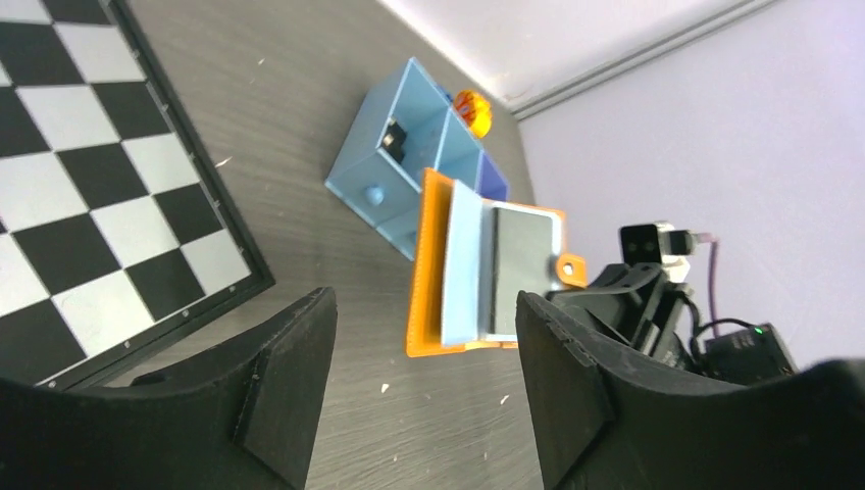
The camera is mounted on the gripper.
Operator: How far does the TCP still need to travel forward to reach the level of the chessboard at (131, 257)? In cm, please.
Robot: Approx. 7.3 centimeters.
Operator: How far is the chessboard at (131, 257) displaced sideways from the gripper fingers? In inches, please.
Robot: I'd say 6.6 inches left.
